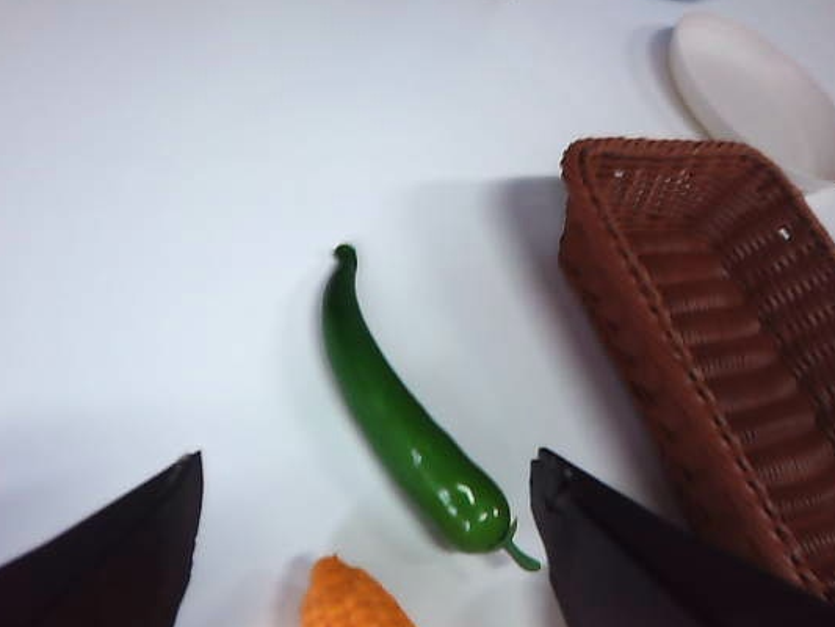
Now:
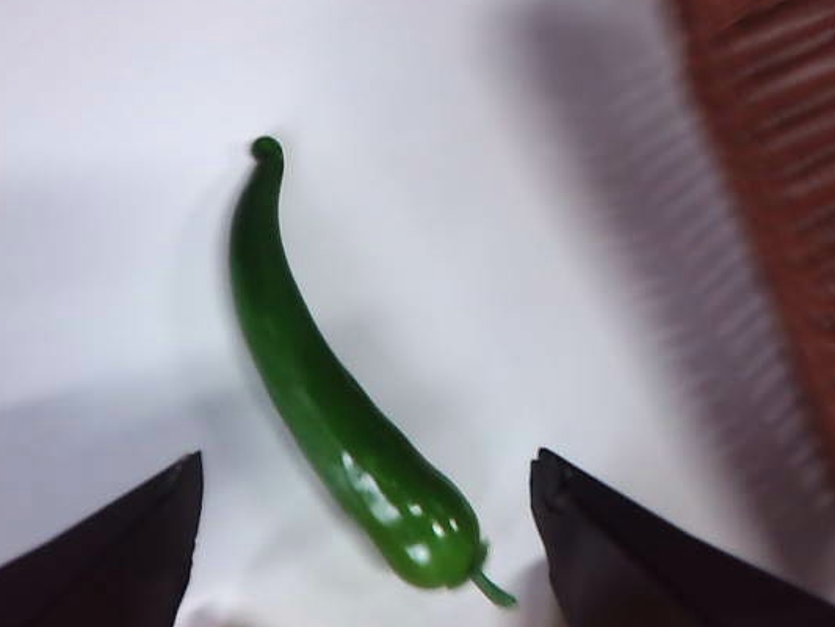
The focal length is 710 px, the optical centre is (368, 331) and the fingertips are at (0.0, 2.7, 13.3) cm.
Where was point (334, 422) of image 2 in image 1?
[405, 419]
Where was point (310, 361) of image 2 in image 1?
[385, 381]
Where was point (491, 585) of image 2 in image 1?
[518, 552]
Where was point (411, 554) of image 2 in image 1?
[459, 524]
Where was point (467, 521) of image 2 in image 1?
[500, 505]
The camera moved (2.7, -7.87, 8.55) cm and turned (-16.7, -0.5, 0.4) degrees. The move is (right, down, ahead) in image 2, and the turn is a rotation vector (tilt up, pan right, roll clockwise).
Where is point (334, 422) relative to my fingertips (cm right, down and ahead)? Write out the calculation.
In image 1: (405, 419)
Lens distortion: small
With the camera's turn undone = (405, 419) rotated by (16.7, 0.5, -0.4) degrees = (411, 210)
Parallax in y = 210 − 422 = -212 px
Pixels from centre = 210 − 331 = -121 px
Depth = (focal length × move down − pixels from centre × move ahead) ÷ parallax = (710 × (-7.87) − (-121) × 8.55) ÷ (-212) = (-5587.7 − (-1034.55)) ÷ (-212) = -4553.15 ÷ (-212) = 21.5 cm
Right of the camera = (x − centre x) × depth ÷ focal length = (334 − 368) × 21.5 ÷ 710 = -1.0 cm
Down from the camera = (y − centre y) × depth ÷ focal length = (422 − 331) × 21.5 ÷ 710 = 2.8 cm
From the fingertips = (right, down, depth) − fingertips = (-1.0, 2.8, 21.5) − (0.0, 2.7, 13.3) = (-1.0, 0.1, 8.2) cm
Between the fingers? no
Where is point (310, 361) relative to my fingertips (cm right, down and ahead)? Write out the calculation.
In image 1: (385, 381)
Lens distortion: small
With the camera's turn undone = (385, 381) rotated by (16.7, 0.5, -0.4) degrees = (391, 171)
Parallax in y = 171 − 361 = -190 px
Pixels from centre = 171 − 331 = -160 px
Depth = (focal length × move down − pixels from centre × move ahead) ÷ parallax = (710 × (-7.87) − (-160) × 8.55) ÷ (-190) = (-5587.7 − (-1368)) ÷ (-190) = -4219.7 ÷ (-190) = 22.2 cm
Right of the camera = (x − centre x) × depth ÷ focal length = (310 − 368) × 22.2 ÷ 710 = -1.8 cm
Down from the camera = (y − centre y) × depth ÷ focal length = (361 − 331) × 22.2 ÷ 710 = 0.9 cm
From the fingertips = (right, down, depth) − fingertips = (-1.8, 0.9, 22.2) − (0.0, 2.7, 13.3) = (-1.8, -1.8, 8.9) cm
Between the fingers? no
